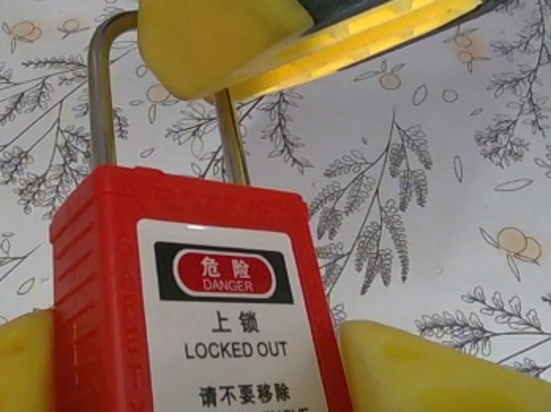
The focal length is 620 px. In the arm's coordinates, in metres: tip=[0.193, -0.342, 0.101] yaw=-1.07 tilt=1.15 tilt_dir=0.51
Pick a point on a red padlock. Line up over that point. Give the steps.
Red padlock: at (206, 355)
Spot straight below the gripper: (214, 352)
Gap right in the picture ≈ -0.001 m
Gap up in the picture ≈ -0.006 m
Picture right, in the arm's axes = (cos(yaw), sin(yaw)) = (cos(-1.07), sin(-1.07)) = (0.480, -0.877)
Picture up, in the arm's axes = (-sin(yaw), cos(yaw)) = (0.877, 0.480)
Move = gap right * picture right + gap up * picture up = -0.001 * (0.480, -0.877) + (-0.006) * (0.877, 0.480) = (-0.006, -0.002) m
Goal = tip + move = (0.193, -0.342) + (-0.006, -0.002) = (0.187, -0.344) m
Length of the move = sqrt((-0.006)^2 + (-0.002)^2) = 0.006 m
Lined up before the move (within 0.02 m)? 0.006 < 0.02, so yes
